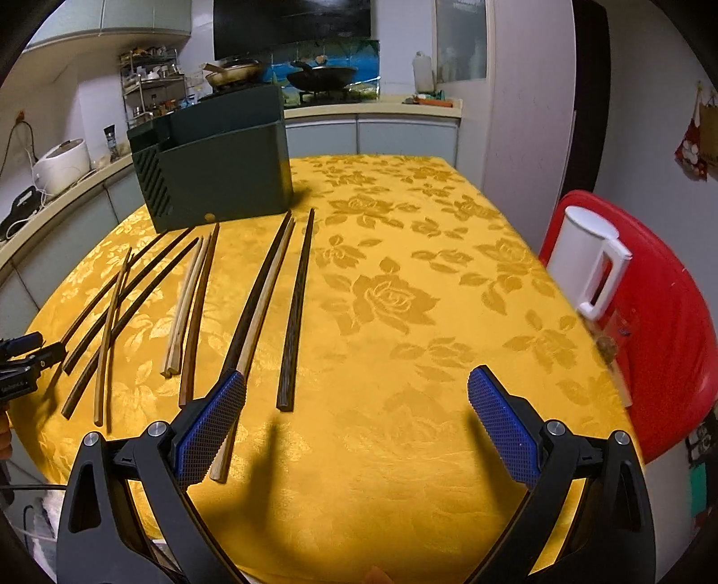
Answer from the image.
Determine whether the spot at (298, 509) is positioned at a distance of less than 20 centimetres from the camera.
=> yes
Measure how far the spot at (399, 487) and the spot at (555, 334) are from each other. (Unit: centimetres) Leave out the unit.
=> 16
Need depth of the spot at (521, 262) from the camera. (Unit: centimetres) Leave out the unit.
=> 24
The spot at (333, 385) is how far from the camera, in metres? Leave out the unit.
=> 0.15
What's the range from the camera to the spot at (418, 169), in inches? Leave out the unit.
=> 18
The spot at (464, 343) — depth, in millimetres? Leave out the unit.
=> 169
